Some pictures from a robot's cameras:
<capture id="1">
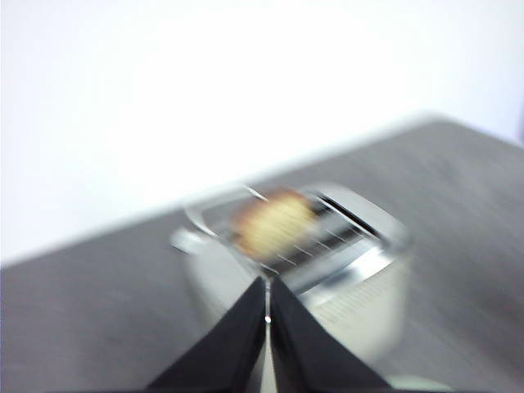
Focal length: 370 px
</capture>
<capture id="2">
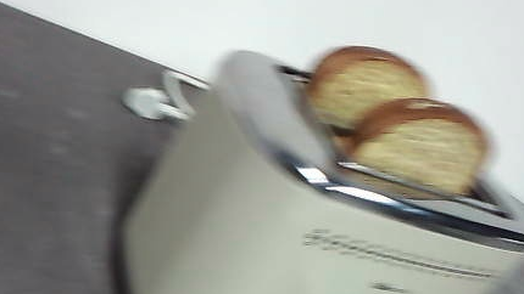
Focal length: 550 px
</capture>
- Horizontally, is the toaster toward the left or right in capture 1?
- Right.
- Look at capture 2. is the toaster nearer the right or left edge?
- Right.
